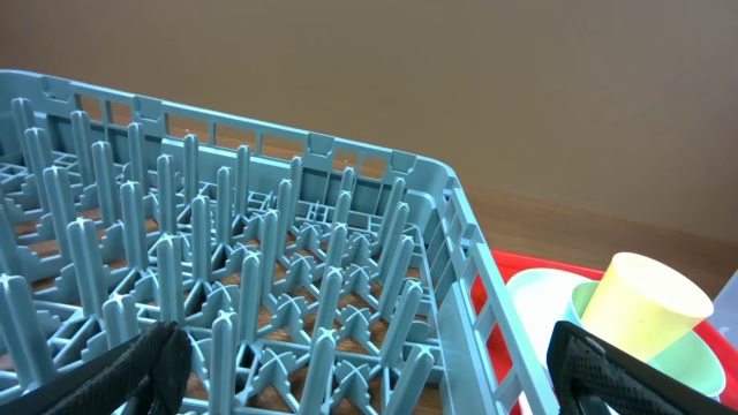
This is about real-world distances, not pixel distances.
distance between pixel (434,289) and pixel (36,246)	34.1 centimetres
farther of pixel (520,34) and pixel (36,246)	pixel (520,34)
depth to pixel (434,289)	35.5 centimetres
viewer distance to pixel (539,296)	40.3 centimetres
nearest pick (pixel (279,121), pixel (700,299))	pixel (700,299)
pixel (135,213) camera depth	26.8 centimetres
pixel (700,299) ↔ pixel (279,121) distance	52.6 centimetres
